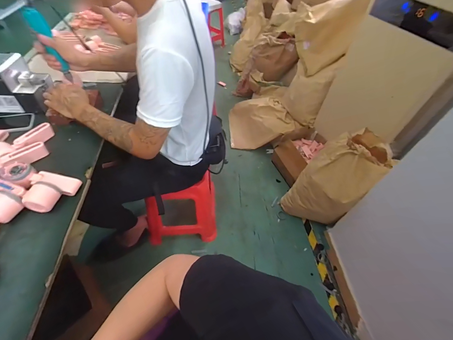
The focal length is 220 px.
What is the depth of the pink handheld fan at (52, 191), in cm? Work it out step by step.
Endpoints: (22, 202), (82, 182)
Physical span: about 15.6 cm
Span in pixels = sqrt((82 - 22)^2 + (202 - 182)^2) = 63 px
Depth = focal length * physical span / span in pixels = 220 * 15.6 / 63 = 54.5 cm
